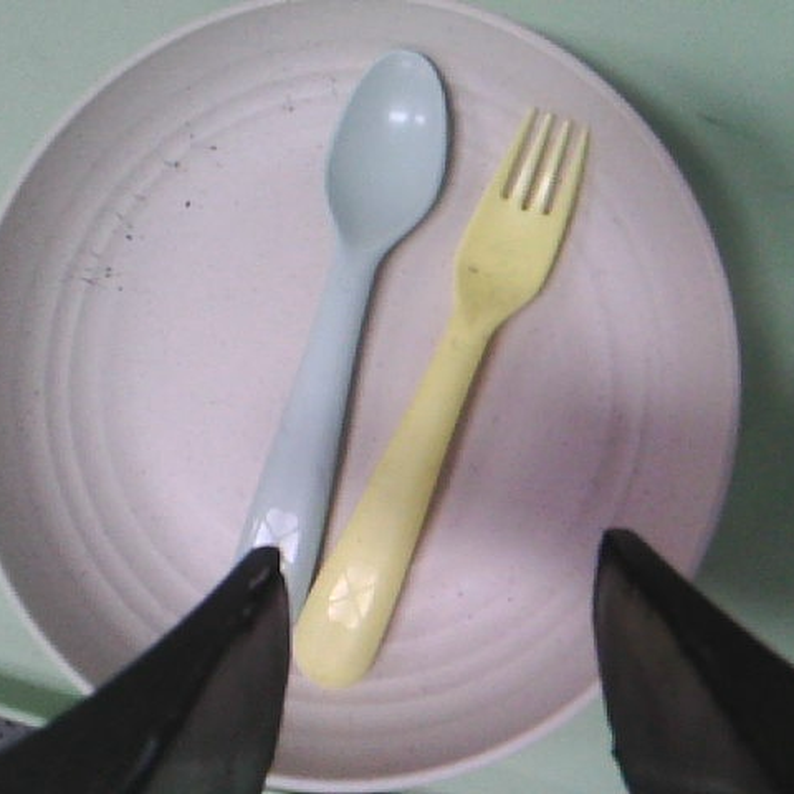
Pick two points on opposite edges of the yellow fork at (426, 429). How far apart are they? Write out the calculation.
Real size ≈ 16.0 cm
Opposite edges: (313, 679), (566, 121)
Size in the image = √((566 − 313)² + (679 − 121)²) = 613 px
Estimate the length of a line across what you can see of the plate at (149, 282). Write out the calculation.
Real size ≈ 19.7 cm
Opposite edges: (8, 210), (699, 558)
Size in the image = √((699 − 8)² + (558 − 210)²) = 774 px
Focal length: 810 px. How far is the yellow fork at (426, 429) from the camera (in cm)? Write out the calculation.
Distance from the camera = focal length × real size / size in the image = 810 × 16.0 / 613 = 21.1 cm
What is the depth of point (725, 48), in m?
0.224
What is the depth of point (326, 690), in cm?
21.0
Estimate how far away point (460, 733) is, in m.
0.197
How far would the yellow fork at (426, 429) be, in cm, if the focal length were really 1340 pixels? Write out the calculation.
Distance from the camera = focal length × real size / size in the image = 1340 × 16.0 / 613 = 35.0 cm
